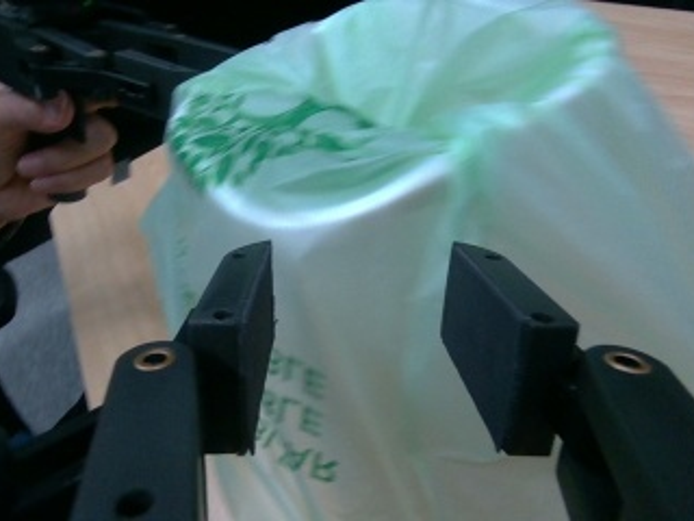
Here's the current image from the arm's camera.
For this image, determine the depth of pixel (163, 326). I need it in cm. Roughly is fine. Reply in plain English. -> 32 cm or so.
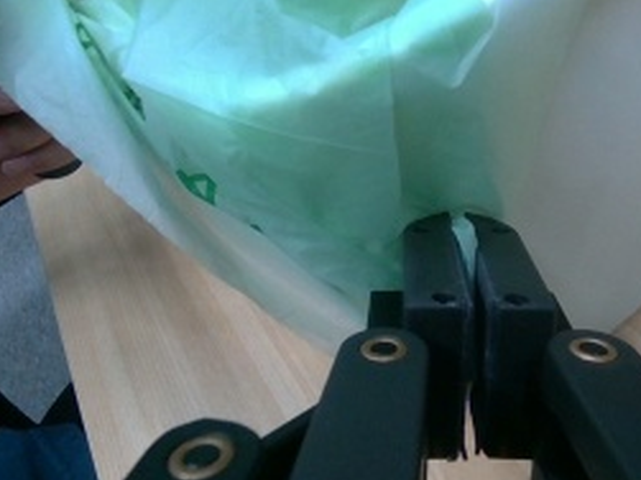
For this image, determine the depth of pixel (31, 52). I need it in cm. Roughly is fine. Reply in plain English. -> 14 cm or so.
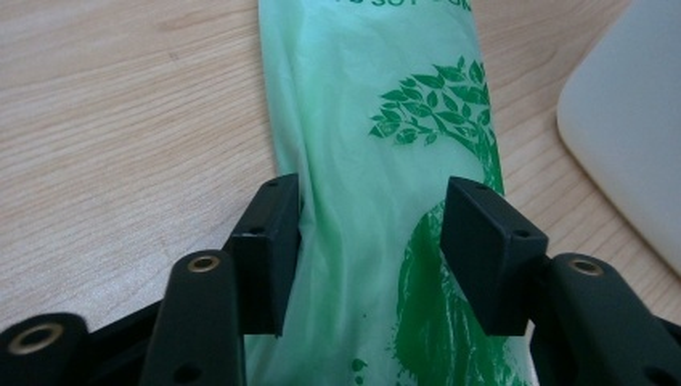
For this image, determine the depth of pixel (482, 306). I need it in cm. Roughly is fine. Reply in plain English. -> 8 cm or so.
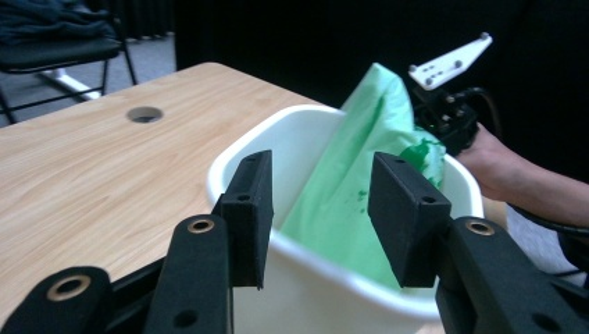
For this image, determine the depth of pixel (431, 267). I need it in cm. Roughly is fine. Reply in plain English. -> 8 cm or so.
